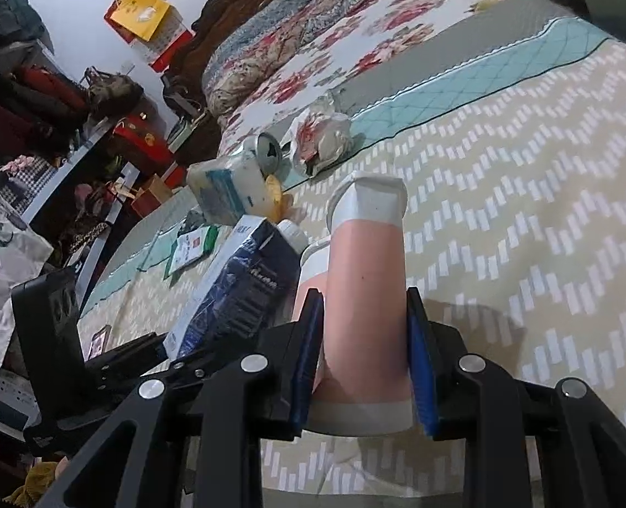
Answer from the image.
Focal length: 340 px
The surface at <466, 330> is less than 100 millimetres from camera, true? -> no
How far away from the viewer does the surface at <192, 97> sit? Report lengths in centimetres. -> 212.3
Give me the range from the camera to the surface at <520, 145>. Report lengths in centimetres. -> 19.0
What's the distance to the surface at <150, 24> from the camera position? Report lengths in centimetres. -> 173.7
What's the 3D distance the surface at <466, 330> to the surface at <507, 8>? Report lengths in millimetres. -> 430
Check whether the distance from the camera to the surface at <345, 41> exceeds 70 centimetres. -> yes
